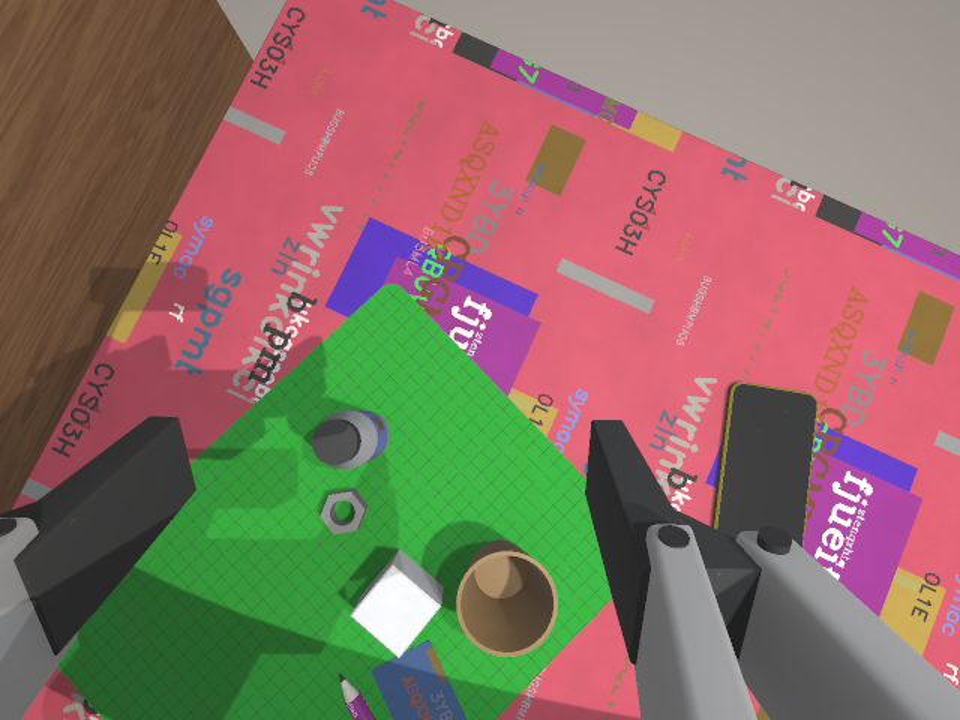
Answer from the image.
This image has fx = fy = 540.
In the tool frame, the cup near <506, 600> is offset from the fingertips by 39 millimetres right, 289 millimetres down and 232 millimetres forward.
Relative to my fingers, the nut near <332, 516> is on my left.
Seen from the wrist camera, the cube near <398, 603> sits off the gripper axis vertically, at 259 millimetres down.
